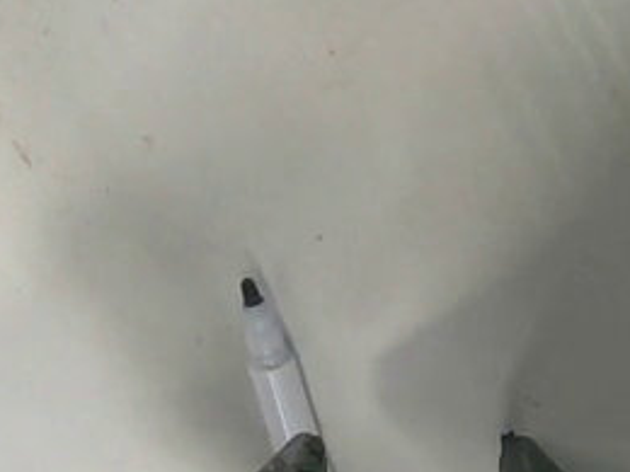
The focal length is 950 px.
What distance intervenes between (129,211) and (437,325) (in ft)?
0.27

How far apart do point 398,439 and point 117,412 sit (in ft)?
0.39

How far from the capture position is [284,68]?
144 millimetres

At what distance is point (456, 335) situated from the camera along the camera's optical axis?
0.470 feet

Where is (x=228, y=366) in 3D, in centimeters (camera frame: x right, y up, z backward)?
(-1.8, -2.8, -20.2)

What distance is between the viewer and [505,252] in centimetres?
12.8

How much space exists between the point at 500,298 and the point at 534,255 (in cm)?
1.1

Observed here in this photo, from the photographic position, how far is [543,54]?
0.11 m

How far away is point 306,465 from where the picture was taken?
126 mm

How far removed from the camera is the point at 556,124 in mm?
112

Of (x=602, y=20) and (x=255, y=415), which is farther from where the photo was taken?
(x=255, y=415)

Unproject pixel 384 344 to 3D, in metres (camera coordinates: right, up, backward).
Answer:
(0.012, -0.018, -0.158)

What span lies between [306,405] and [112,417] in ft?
0.33

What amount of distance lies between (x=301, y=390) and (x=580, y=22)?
0.10 m

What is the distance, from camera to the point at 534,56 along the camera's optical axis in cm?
11.0

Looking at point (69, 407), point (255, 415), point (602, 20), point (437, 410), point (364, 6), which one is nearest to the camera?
point (602, 20)

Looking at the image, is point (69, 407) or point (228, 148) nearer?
point (228, 148)

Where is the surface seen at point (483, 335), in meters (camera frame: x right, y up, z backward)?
(0.025, -0.015, -0.139)

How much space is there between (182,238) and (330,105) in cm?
6.1

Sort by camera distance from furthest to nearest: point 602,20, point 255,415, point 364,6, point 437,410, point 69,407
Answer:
point 69,407 → point 255,415 → point 437,410 → point 364,6 → point 602,20

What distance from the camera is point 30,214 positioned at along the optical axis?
0.784 ft

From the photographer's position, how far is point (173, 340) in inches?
8.48
